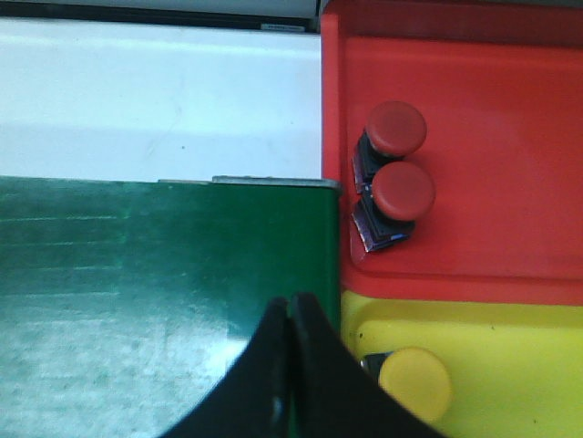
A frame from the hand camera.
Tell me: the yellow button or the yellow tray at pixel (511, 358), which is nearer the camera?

The yellow button.

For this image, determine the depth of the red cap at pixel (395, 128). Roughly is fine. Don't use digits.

Twenty-eight centimetres.

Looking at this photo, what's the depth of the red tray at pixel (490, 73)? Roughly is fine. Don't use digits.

Thirty-nine centimetres.

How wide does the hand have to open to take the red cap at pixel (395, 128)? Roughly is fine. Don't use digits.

Four centimetres.

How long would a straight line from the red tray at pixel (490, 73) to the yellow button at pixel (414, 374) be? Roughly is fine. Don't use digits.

Twenty-eight centimetres.

